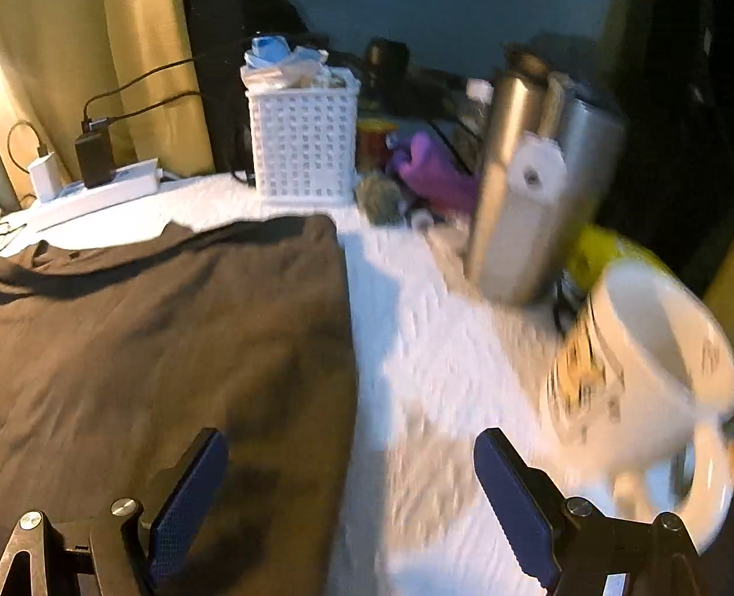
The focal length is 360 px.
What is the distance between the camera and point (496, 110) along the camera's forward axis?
18.1cm

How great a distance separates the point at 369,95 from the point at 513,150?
0.47m

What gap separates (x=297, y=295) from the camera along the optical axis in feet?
0.69

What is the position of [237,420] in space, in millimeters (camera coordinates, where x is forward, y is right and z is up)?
(148, -59, -55)

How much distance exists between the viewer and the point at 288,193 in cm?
33.0

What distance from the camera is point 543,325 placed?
23.2 centimetres

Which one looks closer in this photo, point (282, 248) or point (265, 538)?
point (265, 538)

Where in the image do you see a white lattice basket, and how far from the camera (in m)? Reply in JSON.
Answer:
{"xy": [304, 137], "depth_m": 0.295}

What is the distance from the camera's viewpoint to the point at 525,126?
0.16 meters

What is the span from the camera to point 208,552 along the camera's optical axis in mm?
100

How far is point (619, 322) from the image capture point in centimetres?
12.2

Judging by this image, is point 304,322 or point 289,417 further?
point 304,322

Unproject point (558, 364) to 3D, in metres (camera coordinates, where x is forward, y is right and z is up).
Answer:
(0.170, 0.103, -0.033)

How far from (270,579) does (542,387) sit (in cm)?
17.3

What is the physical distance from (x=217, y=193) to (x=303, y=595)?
0.37m

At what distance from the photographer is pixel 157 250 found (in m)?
0.24

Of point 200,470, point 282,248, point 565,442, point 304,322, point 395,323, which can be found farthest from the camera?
point 282,248

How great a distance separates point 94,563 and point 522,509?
96mm

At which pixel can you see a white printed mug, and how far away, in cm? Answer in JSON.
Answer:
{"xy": [645, 370], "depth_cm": 10.6}
